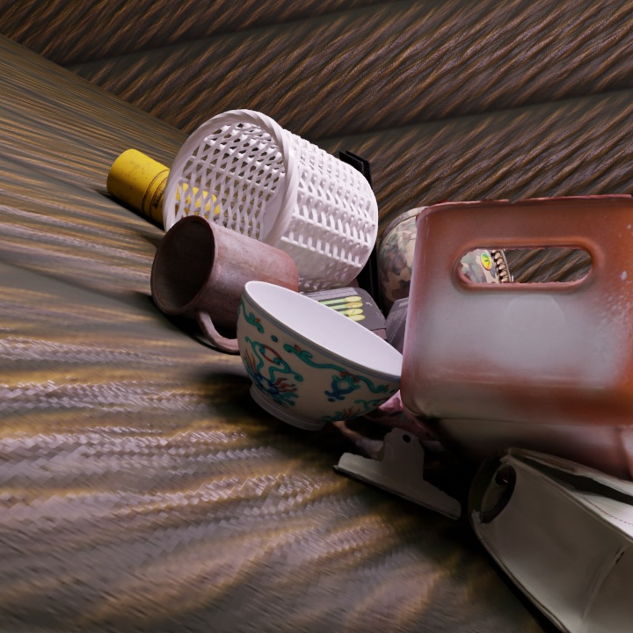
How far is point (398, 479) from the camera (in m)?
0.57
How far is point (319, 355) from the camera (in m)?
0.58
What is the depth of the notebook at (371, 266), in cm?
112.5
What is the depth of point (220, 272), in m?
0.68
